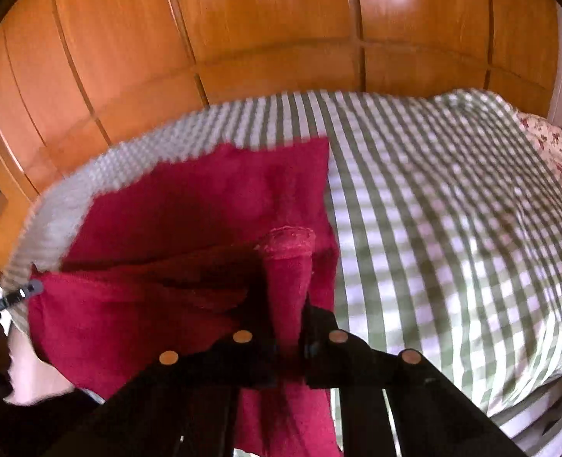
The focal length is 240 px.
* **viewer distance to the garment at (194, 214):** 26.8 cm
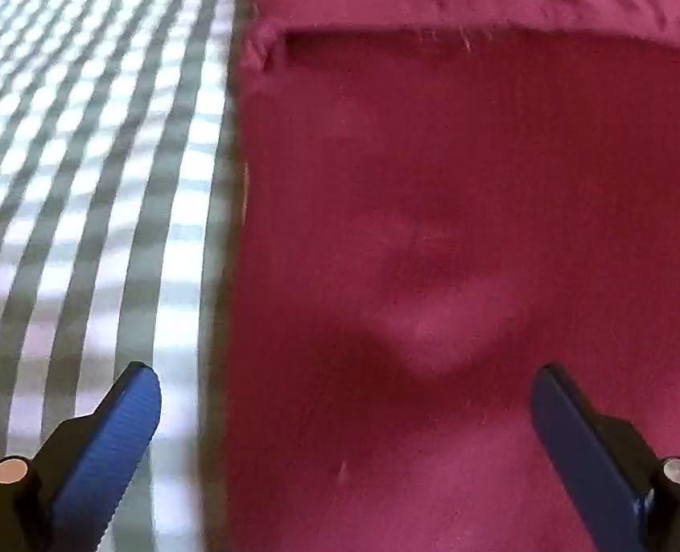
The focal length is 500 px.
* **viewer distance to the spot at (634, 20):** 27.0 cm
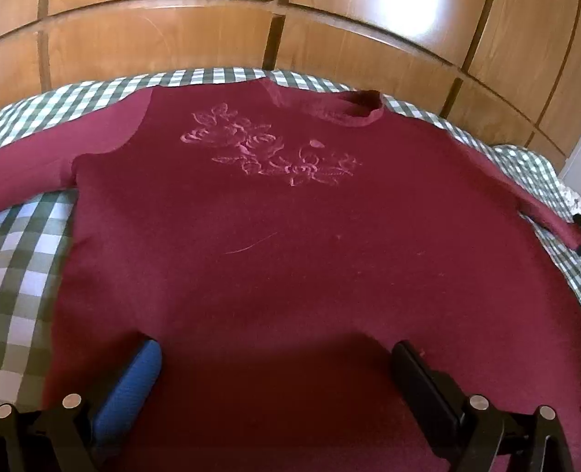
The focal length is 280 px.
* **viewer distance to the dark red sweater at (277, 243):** 14.3 cm
